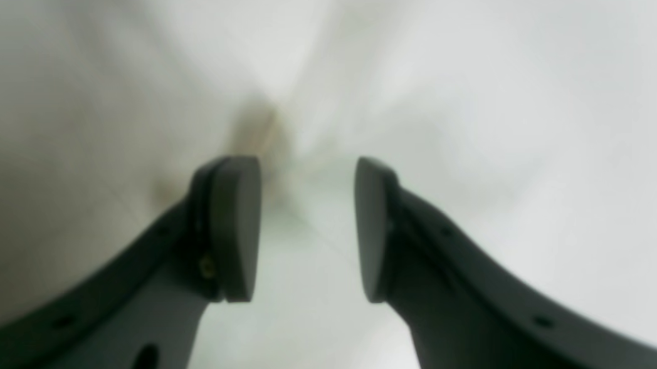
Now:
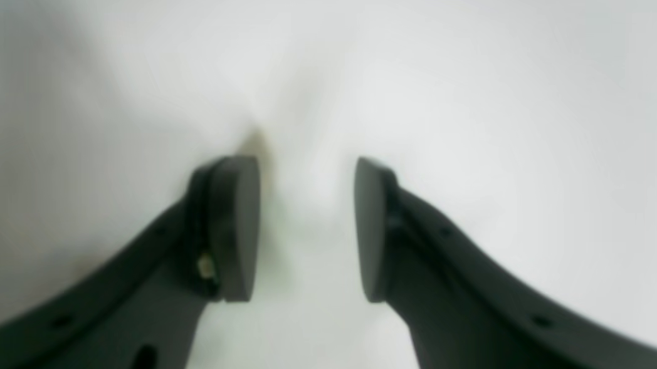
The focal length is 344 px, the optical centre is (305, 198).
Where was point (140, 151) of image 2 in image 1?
[305, 105]
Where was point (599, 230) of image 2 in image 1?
out of view
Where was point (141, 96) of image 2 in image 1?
[303, 55]
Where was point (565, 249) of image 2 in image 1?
out of view
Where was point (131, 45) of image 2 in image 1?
[292, 8]
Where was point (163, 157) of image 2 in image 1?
[324, 109]
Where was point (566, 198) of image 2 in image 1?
out of view
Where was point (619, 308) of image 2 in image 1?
out of view
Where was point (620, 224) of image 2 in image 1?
out of view
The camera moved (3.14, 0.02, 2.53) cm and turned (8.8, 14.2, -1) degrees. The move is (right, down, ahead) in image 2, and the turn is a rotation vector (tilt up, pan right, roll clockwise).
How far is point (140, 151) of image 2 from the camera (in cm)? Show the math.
In image 1: (305, 105)
Lens distortion: small
Without the rotation = (305, 105) rotated by (-8.8, -14.2, 1) degrees = (220, 157)
Parallax in x = 220 − 140 = 80 px
Pixels from centre = 220 − 305 = -85 px
Depth = (focal length × move right − pixels from centre × move ahead) ÷ parallax = (344 × 3.14 − (-85) × 2.53) ÷ 80 = (1080.16 − (-215.05)) ÷ 80 = 1295.21 ÷ 80 = 16.2 cm
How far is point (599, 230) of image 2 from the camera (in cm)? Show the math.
In image 1: out of view, so can't triangulate
Depth by eye ≈ 21.1 cm
